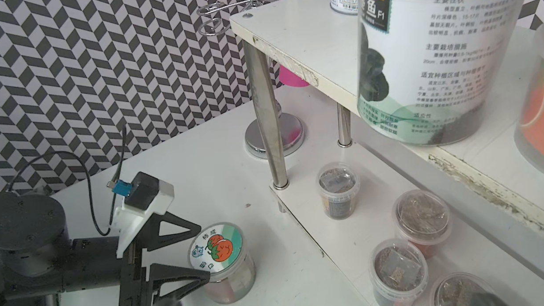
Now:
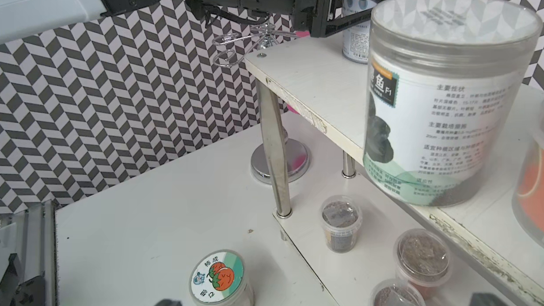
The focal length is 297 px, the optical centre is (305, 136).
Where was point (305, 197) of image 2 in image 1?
[301, 169]
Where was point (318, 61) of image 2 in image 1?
[308, 18]
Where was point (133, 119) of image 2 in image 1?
[121, 100]
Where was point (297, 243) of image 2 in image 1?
[295, 212]
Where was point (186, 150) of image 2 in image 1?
[178, 130]
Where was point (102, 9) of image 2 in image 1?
moved
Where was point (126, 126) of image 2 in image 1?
[114, 108]
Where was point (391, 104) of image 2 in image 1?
[385, 29]
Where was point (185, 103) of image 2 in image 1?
[174, 81]
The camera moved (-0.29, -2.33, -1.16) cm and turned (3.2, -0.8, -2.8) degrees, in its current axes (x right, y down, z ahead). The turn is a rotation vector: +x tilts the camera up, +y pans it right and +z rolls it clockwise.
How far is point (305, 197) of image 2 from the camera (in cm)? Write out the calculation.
Same point in image 1: (301, 169)
Lens distortion: small
Corrected for the turn = (301, 169) rotated by (-3.2, 0.8, 2.8) degrees = (303, 186)
Parallax in y = 186 - 197 = -11 px
Pixels from centre = 186 - 136 = 50 px
Depth = (focal length · move down - pixels from centre · move ahead) / parallax = (297 · (-2.33) - 50 · (-1.16)) / (-11) = (-692.01 - (-58)) / (-11) = -634.01 / (-11) = 57.6 cm
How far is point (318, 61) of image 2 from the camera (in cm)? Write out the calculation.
Same point in image 1: (308, 18)
Lens distortion: small, but non-square pixels can throw off triangulation
Depth by eye ≈ 36.7 cm
